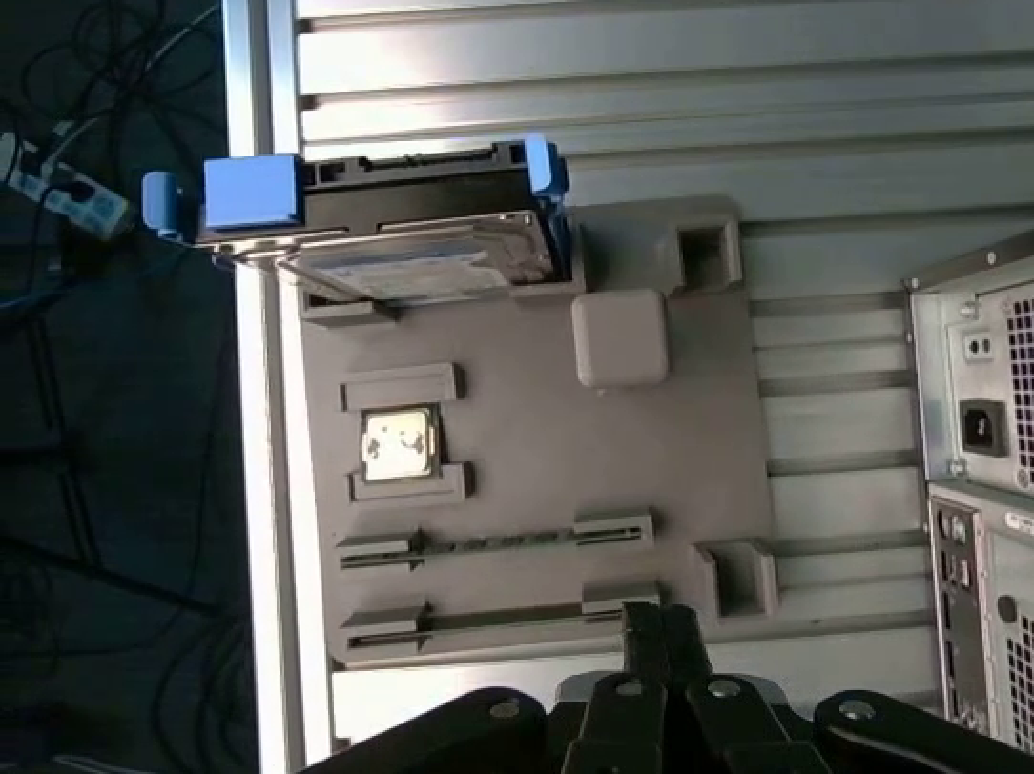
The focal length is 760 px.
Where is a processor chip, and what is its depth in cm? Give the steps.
Pixel: (395, 439)
Endpoints: (360, 449), (436, 440)
Span in the image = sqrt((436 - 360)^2 + (449 - 440)^2) = 77 px
Real span: about 3.6 cm
Depth = focal length * real span / span in the image = 760 * 3.6 / 77 = 35.5 cm
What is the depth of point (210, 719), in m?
1.18
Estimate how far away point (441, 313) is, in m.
0.37
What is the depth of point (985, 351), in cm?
33.3
